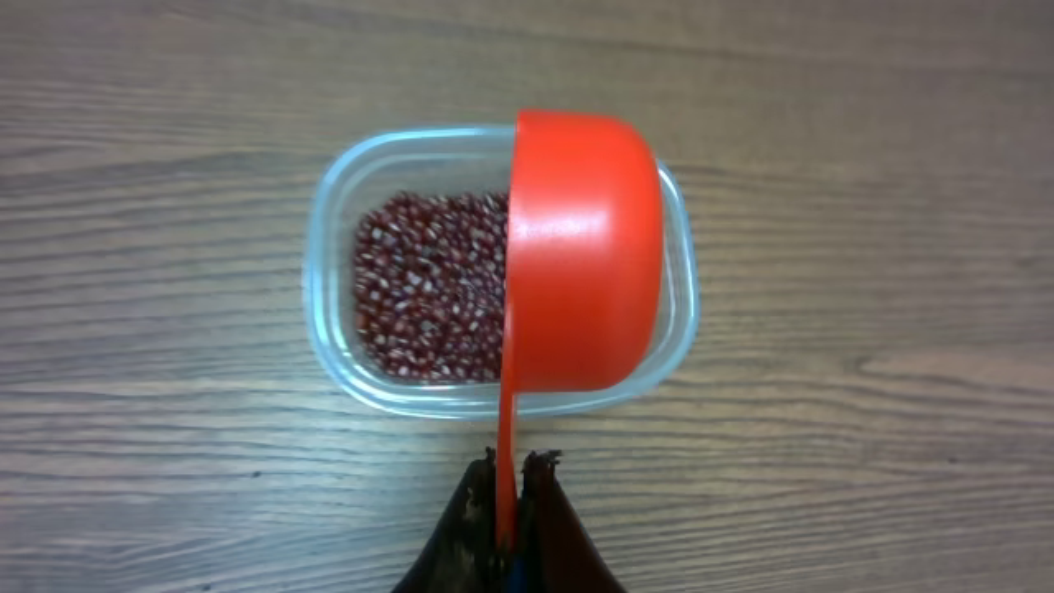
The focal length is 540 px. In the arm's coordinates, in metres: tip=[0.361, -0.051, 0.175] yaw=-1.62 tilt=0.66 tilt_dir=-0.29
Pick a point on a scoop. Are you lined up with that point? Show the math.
Scoop: pixel (583, 252)
Spot straight below the gripper: (458, 438)
Gap right in the image ≈ 0.008 m
Gap up in the image ≈ 0.040 m
Image right, in the arm's axes = (cos(yaw), sin(yaw)) = (cos(-1.62), sin(-1.62)) = (-0.049, -0.999)
Image up, in the arm's axes = (-sin(yaw), cos(yaw)) = (0.999, -0.049)
Move = gap right · image right + gap up · image up = 0.008 · (-0.049, -0.999) + 0.040 · (0.999, -0.049) = (0.040, -0.010) m
Goal = tip + move = (0.361, -0.051) + (0.040, -0.010) = (0.401, -0.061) m
Distance to move = √(0.040² + (-0.010)²) = 0.041 m
Lined up (within 0.02 m)? 0.041 ≥ 0.02, so no
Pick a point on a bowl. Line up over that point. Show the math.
Bowl: pixel (452, 158)
Spot straight below the gripper: (458, 438)
Gap right in the image ≈ -0.011 m
Gap up in the image ≈ 0.120 m
Image right, in the arm's axes = (cos(yaw), sin(yaw)) = (cos(-1.62), sin(-1.62)) = (-0.049, -0.999)
Image up, in the arm's axes = (-sin(yaw), cos(yaw)) = (0.999, -0.049)
Move = gap right · image right + gap up · image up = -0.011 · (-0.049, -0.999) + 0.120 · (0.999, -0.049) = (0.120, 0.005) m
Goal = tip + move = (0.361, -0.051) + (0.120, 0.005) = (0.481, -0.046) m
Distance to move = √(0.120² + 0.005²) = 0.120 m
Lined up before the move (within 0.02 m)? 0.120 ≥ 0.02, so no
